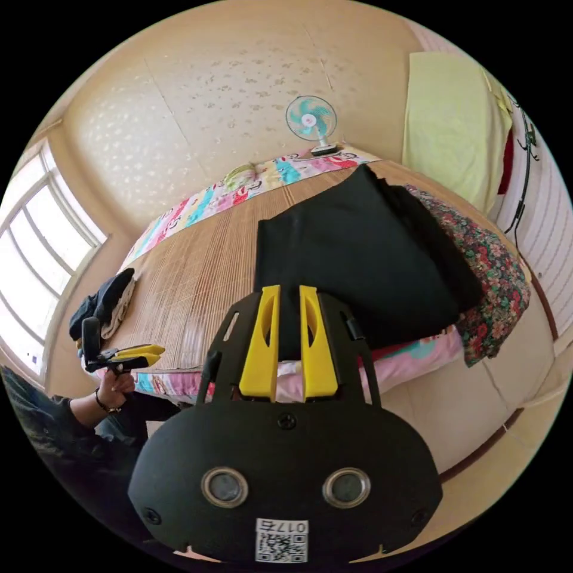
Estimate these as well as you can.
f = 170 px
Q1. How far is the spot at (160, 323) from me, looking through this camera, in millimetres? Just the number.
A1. 429

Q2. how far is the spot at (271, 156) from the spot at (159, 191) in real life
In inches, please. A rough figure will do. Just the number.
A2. 46

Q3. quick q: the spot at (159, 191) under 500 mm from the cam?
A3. no

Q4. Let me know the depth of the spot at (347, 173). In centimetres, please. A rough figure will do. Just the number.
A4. 64

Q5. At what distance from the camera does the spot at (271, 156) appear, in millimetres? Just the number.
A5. 1136

